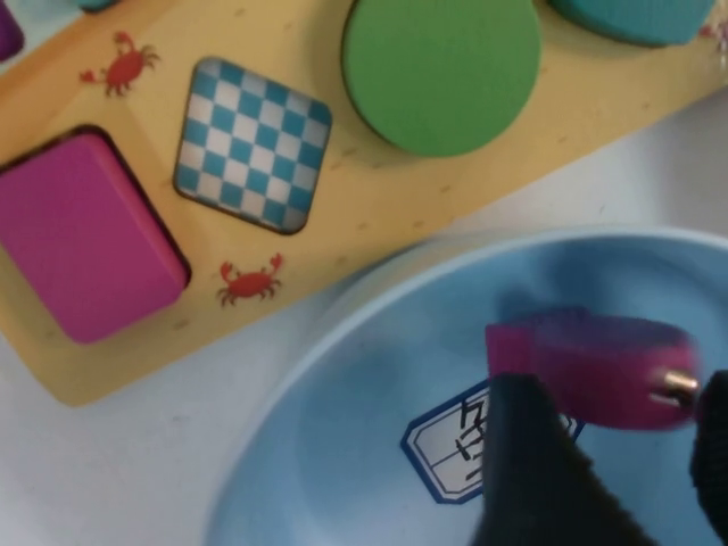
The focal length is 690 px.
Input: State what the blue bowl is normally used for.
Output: It is normally used to hold food or other small items.
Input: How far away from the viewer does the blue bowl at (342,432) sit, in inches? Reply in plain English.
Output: The blue bowl at (342,432) lies at roughly 6.1 in from the camera.
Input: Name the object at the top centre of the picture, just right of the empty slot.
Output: a green round puzzle piece
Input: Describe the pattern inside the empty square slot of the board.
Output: blue and white checks
